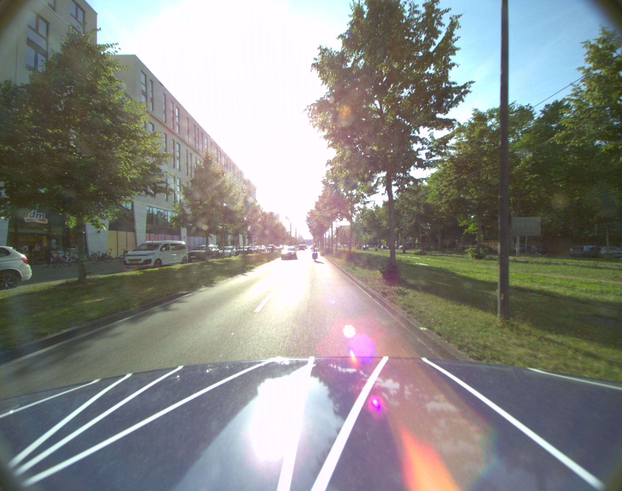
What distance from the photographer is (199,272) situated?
1360 centimetres

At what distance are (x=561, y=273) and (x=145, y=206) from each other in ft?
128

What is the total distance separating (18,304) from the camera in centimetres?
611

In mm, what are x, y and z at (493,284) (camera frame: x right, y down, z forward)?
(6905, 1376, 8311)

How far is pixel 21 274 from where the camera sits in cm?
799

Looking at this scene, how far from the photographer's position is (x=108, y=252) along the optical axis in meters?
23.6

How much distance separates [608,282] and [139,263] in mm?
23126

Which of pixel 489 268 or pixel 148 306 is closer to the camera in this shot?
pixel 148 306

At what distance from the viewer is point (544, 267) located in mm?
12726

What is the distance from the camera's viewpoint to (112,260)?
20.0 metres

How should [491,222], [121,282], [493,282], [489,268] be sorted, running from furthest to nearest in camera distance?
1. [491,222]
2. [489,268]
3. [121,282]
4. [493,282]

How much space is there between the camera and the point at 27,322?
4880 millimetres

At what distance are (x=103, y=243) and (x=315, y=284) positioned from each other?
25.8 metres

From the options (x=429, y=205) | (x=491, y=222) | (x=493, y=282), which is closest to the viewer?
(x=493, y=282)

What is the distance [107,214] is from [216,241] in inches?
1700

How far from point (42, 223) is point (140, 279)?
51.4 ft

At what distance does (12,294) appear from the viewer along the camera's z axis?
24.1 ft

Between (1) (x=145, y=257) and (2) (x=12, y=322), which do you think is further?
(1) (x=145, y=257)

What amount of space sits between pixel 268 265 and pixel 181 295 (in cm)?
1231

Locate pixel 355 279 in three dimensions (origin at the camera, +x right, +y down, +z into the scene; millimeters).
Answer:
(1856, 1344, 9395)

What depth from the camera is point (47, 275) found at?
41.8 feet

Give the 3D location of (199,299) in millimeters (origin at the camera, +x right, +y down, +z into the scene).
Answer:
(-3771, 1733, 7331)

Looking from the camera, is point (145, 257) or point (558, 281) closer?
point (558, 281)
